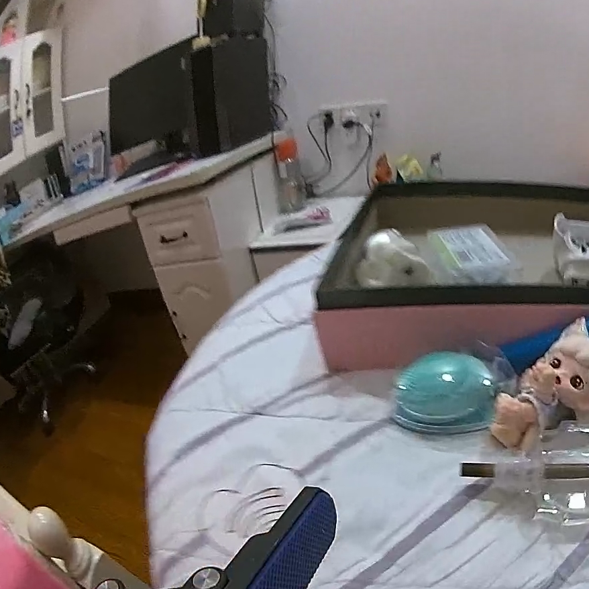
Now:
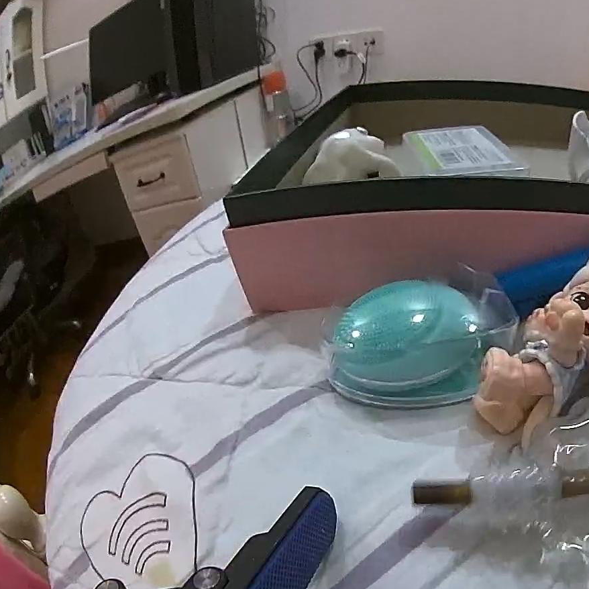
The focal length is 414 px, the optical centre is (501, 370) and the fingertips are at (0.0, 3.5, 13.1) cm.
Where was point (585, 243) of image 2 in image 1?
[560, 323]
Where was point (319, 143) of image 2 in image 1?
[363, 241]
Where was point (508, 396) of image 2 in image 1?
[511, 422]
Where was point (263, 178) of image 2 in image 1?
[332, 274]
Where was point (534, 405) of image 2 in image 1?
[528, 428]
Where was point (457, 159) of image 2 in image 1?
[469, 258]
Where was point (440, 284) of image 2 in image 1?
[465, 354]
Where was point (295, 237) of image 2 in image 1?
[363, 320]
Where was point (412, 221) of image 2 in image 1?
[445, 313]
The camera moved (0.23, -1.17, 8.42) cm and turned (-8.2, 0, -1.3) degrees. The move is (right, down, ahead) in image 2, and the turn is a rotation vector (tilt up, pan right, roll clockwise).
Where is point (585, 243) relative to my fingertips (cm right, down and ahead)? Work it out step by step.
Match in image 1: (560, 323)
Lens distortion: too large to triangulate
Estimated depth ≈ 15.9 cm
Right of the camera ≈ 3.4 cm
Down from the camera ≈ -5.1 cm
From the fingertips = (right, down, depth) - fingertips = (3.4, -5.1, 15.9) - (0.0, 3.5, 13.1) = (3.4, -8.6, 2.8) cm
Between the fingers? no
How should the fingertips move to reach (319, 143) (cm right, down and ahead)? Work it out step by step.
Match in image 1: (363, 241)
Lens distortion: too large to triangulate
Estimated depth ≈ 22.6 cm
Right of the camera ≈ -12.1 cm
Down from the camera ≈ -15.1 cm
From the fingertips = (right, down, depth) - fingertips = (-12.1, -15.1, 22.6) - (0.0, 3.5, 13.1) = (-12.1, -18.6, 9.5) cm
Between the fingers? no
